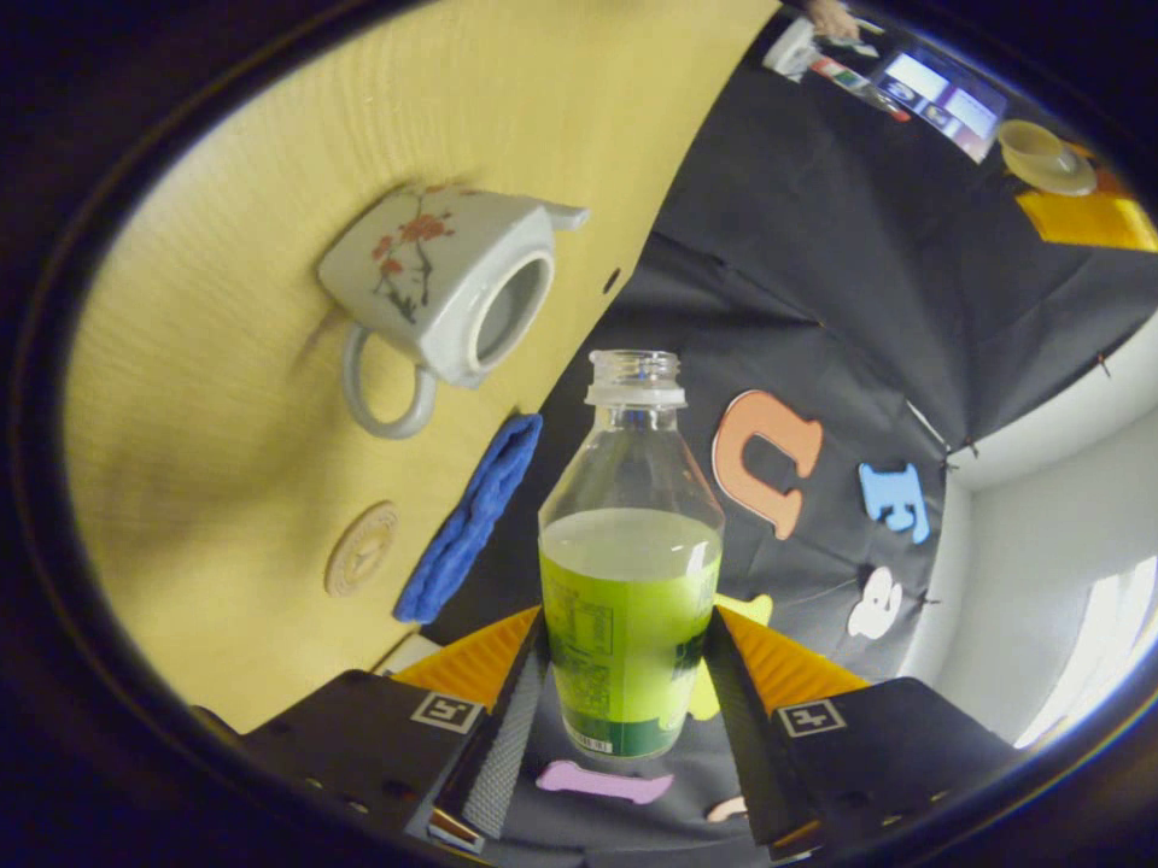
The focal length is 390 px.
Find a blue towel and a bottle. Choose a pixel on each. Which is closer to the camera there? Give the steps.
Blue towel: at (454, 550), depth ≈ 41.1 cm
Bottle: at (630, 520), depth ≈ 11.2 cm
Comparison: 11.2 < 41.1
Answer: bottle
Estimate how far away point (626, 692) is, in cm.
10.8
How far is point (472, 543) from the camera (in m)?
0.44
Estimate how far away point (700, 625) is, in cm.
11.9
